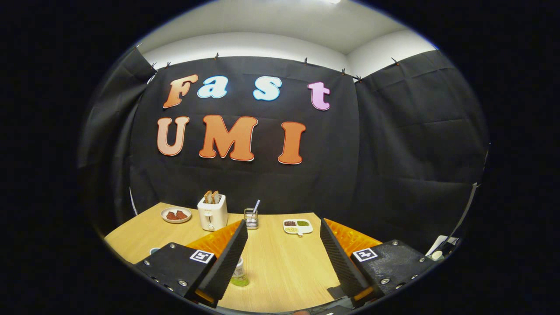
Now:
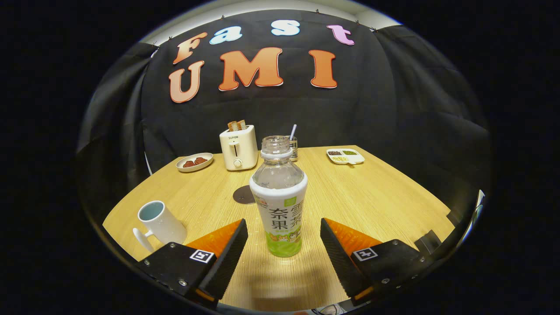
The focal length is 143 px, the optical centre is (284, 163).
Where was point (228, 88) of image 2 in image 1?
[207, 155]
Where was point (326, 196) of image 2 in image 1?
[271, 262]
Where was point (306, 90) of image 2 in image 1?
[273, 166]
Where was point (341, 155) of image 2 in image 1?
[294, 226]
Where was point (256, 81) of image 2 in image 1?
[231, 154]
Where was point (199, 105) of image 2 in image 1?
[181, 163]
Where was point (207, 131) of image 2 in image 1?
[185, 188]
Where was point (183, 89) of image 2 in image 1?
[168, 142]
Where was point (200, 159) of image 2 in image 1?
[180, 213]
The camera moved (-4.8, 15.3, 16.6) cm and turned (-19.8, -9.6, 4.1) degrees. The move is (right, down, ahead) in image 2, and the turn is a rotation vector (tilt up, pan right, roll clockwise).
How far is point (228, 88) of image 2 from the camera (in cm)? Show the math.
Same point in image 1: (207, 155)
Lens distortion: too large to triangulate
Depth by eye: about 62.6 cm
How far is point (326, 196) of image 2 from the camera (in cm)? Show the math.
Same point in image 1: (271, 262)
Lens distortion: too large to triangulate
Depth by eye: about 33.4 cm
